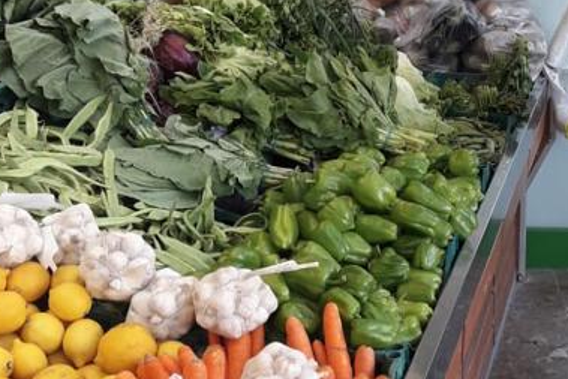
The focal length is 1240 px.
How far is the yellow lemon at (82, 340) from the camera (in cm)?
214.3
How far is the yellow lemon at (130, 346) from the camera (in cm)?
212.7
